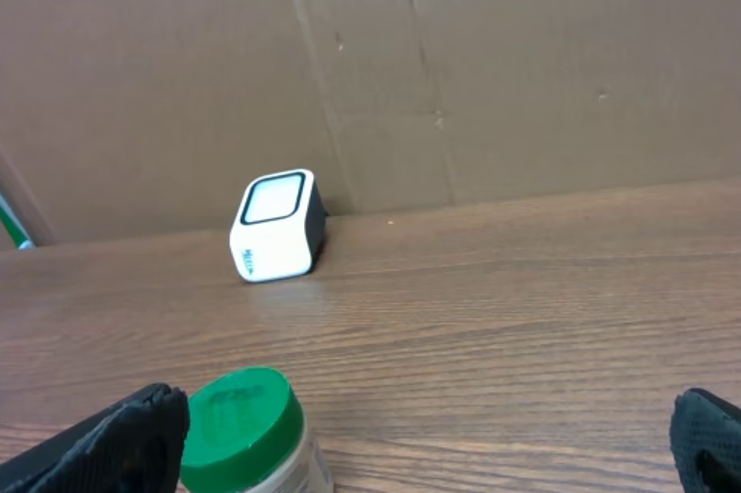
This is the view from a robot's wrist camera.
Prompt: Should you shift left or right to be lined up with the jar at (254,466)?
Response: Should be left.

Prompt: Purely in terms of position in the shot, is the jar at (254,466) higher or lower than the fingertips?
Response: The jar at (254,466) is lower in the shot.

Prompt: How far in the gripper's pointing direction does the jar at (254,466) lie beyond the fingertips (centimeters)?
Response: Roughly 9.5cm ahead of the tips.

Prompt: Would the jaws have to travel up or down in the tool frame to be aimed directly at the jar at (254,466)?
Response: Move the gripper down.

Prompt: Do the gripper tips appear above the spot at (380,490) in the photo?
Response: Yes.

